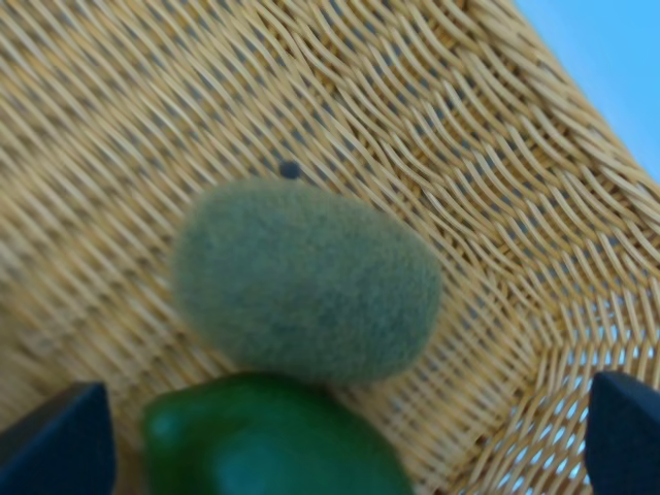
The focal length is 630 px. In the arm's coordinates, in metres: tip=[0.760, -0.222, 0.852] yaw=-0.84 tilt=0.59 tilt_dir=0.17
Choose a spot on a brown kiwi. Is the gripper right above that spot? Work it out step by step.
Brown kiwi: at (310, 279)
Spot straight below the gripper: (280, 382)
Gap right in the picture ~ 0.005 m
Gap up in the picture ~ 0.025 m
Picture right, in the arm's axes = (cos(yaw), sin(yaw)) = (cos(-0.84), sin(-0.84)) = (0.667, -0.745)
Picture up, in the arm's axes = (-sin(yaw), cos(yaw)) = (0.745, 0.667)
Move = gap right * picture right + gap up * picture up = 0.005 * (0.667, -0.745) + 0.025 * (0.745, 0.667) = (0.022, 0.013) m
New position = tip + move = (0.760, -0.222) + (0.022, 0.013) = (0.782, -0.209) m
Distance to move = sqrt(0.022**2 + 0.013**2) = 0.026 m
Lined up (within 0.02 m)? 0.026 >= 0.02, so no
